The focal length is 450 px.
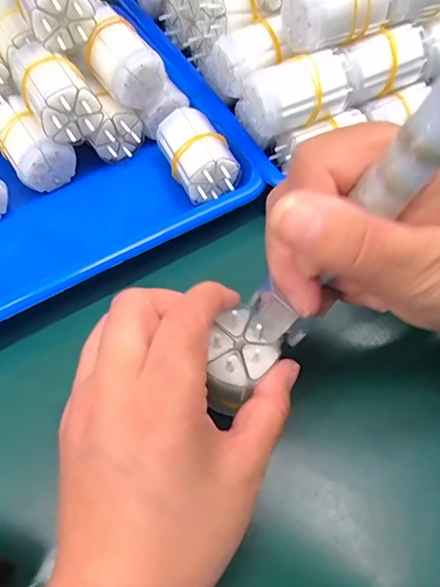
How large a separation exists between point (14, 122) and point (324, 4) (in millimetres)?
204

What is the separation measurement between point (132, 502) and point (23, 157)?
0.227m

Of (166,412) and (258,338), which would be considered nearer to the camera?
(166,412)

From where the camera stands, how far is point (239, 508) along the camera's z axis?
16.9 cm

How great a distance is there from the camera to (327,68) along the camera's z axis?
0.287 m

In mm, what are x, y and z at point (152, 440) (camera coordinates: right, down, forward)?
(-23, 50, 152)

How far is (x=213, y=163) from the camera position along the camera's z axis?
28.3 centimetres

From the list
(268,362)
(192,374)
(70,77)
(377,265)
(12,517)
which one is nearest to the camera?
(377,265)

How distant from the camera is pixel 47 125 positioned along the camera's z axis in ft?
0.886

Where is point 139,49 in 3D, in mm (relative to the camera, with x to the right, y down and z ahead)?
(-50, -150, 278)

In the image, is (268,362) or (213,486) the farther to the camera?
(268,362)

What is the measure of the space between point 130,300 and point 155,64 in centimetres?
17.4

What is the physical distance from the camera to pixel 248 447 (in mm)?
179

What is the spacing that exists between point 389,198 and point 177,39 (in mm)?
311

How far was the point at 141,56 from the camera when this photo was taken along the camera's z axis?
0.915 feet

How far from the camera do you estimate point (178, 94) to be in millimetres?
324

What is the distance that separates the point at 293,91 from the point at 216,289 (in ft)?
0.507

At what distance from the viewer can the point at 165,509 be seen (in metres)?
0.152

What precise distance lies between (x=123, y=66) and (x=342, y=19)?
0.135m

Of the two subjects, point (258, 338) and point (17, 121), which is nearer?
point (258, 338)

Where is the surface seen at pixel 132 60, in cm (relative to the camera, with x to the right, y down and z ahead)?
(-5.4, -14.3, 27.7)

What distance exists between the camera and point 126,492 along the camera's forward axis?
152mm

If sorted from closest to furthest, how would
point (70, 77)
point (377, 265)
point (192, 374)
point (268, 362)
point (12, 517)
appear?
point (377, 265), point (192, 374), point (268, 362), point (12, 517), point (70, 77)
